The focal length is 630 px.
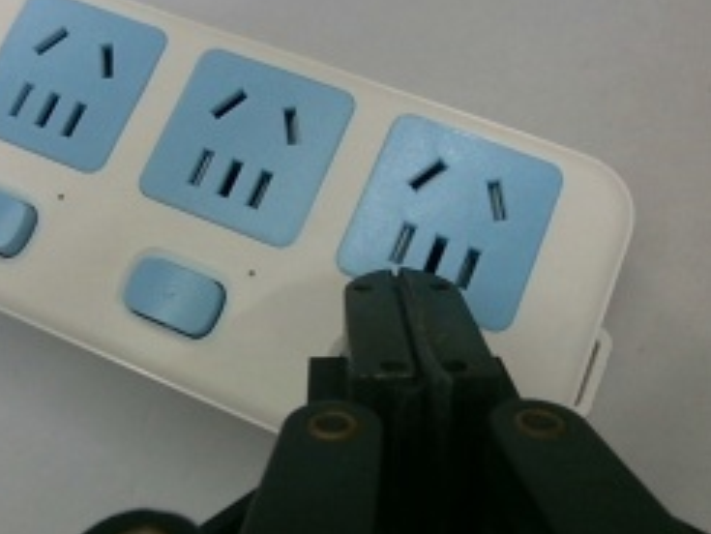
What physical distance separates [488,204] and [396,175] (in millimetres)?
18

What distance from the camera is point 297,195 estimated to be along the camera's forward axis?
4.77 inches

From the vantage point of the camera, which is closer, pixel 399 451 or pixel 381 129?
pixel 399 451

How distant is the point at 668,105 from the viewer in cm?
15.6

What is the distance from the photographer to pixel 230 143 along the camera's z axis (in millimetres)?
125

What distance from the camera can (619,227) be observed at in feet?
0.398

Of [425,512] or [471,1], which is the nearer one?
[425,512]

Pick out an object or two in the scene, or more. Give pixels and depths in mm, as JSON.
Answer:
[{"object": "strip", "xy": [210, 338], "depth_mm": 116}]

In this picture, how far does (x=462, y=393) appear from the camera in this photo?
0.249ft

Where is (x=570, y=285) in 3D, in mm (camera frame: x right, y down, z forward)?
(40, 4, 118)

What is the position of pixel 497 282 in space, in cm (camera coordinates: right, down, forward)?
(2.6, 0.3, 11.6)

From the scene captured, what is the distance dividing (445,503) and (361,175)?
2.55 inches

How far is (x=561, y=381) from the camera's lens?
116 mm

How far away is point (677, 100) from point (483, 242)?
76 millimetres

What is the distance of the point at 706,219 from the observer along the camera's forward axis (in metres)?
0.149

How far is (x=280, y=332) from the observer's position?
11.6 cm

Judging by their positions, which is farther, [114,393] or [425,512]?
[114,393]

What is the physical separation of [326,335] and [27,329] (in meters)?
0.081
